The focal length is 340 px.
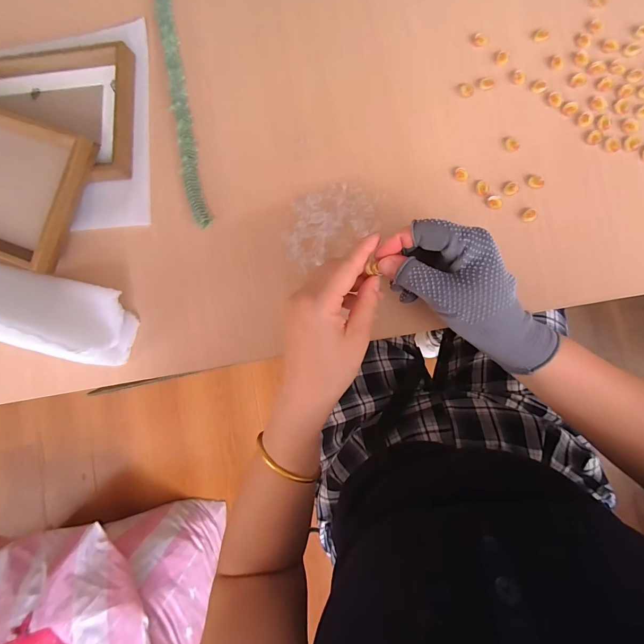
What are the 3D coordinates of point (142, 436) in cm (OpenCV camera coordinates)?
(-58.7, 37.1, 116.0)

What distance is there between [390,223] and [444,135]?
106 mm

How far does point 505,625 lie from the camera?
7.44 inches

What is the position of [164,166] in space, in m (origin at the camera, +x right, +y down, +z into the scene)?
(-0.176, -0.176, 0.373)

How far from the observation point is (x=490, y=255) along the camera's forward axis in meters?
0.239

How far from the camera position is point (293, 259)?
34.7cm

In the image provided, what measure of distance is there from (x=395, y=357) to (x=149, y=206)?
38.8 cm

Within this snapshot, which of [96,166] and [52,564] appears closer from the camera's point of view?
[96,166]

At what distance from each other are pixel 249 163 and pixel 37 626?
106.1 centimetres

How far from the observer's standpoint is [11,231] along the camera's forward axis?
365mm

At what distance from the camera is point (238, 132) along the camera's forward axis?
1.162 ft

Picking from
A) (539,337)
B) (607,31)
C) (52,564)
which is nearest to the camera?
(539,337)

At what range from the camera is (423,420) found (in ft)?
1.363

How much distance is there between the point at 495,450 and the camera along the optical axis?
1.248ft

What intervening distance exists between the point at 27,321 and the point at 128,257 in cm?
11.1

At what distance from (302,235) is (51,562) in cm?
107.1

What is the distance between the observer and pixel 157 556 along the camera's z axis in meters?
0.959

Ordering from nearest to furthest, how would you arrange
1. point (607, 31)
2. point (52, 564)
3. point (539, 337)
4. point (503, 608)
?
point (503, 608)
point (539, 337)
point (607, 31)
point (52, 564)

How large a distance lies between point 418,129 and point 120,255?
344 mm

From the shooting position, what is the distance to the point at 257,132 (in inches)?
13.83

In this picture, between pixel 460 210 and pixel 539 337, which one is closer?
pixel 539 337

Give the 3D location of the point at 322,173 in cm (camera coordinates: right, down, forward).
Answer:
(0.0, -15.5, 34.2)
